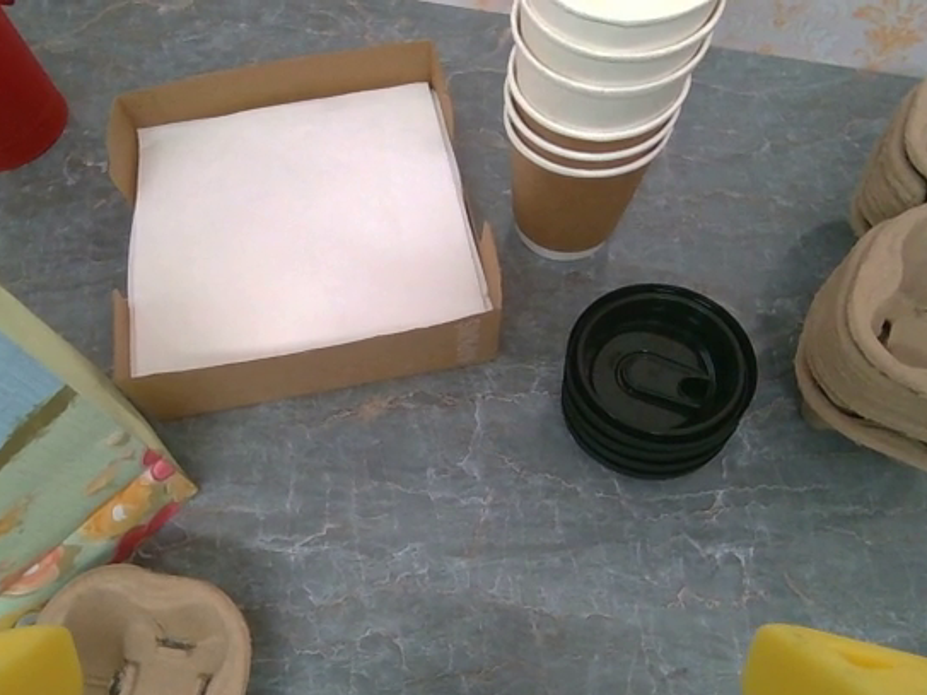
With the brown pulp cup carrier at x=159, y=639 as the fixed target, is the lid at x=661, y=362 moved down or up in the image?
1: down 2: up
1
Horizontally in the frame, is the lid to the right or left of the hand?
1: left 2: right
2
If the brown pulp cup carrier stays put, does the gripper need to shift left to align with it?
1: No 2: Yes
2
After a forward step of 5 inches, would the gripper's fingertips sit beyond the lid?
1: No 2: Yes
1
